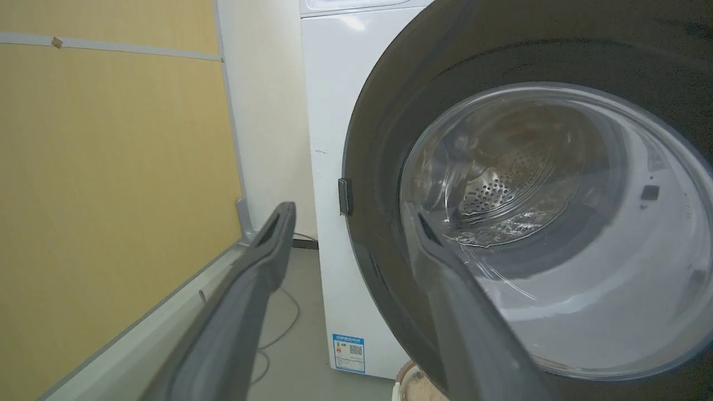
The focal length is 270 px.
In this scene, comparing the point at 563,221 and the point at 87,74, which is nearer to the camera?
the point at 563,221

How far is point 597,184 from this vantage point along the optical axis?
0.388 m

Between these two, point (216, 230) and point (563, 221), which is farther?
point (216, 230)

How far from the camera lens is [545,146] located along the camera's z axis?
398mm

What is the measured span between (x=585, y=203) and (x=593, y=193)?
18mm

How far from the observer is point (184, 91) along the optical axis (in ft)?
2.711

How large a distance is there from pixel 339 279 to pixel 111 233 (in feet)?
1.938

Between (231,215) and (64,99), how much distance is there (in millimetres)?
633

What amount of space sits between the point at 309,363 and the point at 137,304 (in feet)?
1.663

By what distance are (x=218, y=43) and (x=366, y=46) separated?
82.7 cm

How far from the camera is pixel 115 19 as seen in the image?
0.608 m

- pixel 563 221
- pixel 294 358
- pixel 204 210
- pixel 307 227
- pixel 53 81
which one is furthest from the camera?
pixel 307 227

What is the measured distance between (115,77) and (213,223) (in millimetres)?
538

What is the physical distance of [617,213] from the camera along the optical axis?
1.266ft

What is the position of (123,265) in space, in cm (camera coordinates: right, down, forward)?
(-60.0, 18.7, 69.1)

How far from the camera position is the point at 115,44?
62.0 cm

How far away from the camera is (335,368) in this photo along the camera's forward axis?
630mm

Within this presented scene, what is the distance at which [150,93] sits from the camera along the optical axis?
28.34 inches

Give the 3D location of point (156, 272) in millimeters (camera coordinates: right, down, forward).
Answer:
(-582, 231, 788)

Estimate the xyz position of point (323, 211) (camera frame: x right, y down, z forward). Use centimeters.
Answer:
(-5.3, 3.1, 47.5)

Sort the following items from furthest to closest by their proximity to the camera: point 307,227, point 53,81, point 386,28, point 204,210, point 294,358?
point 307,227
point 204,210
point 294,358
point 53,81
point 386,28

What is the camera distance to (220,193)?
1024mm

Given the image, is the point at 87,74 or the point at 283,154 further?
the point at 283,154
